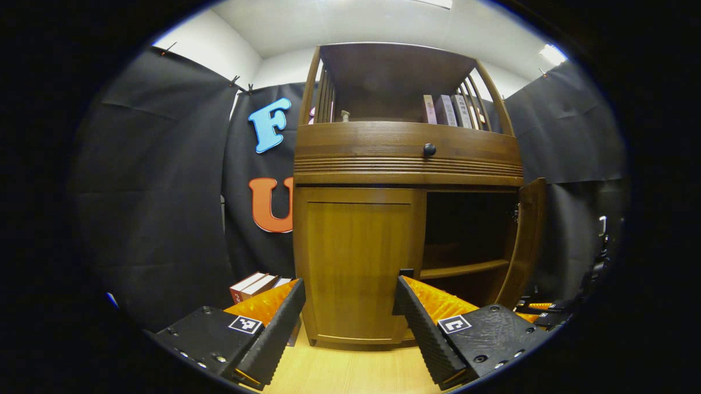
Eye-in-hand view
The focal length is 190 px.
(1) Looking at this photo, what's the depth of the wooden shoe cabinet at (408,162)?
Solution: 34.3 cm
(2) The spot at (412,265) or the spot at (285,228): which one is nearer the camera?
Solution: the spot at (412,265)
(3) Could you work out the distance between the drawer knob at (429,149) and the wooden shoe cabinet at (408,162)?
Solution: 5.2 cm
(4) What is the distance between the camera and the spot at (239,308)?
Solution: 8.0 cm
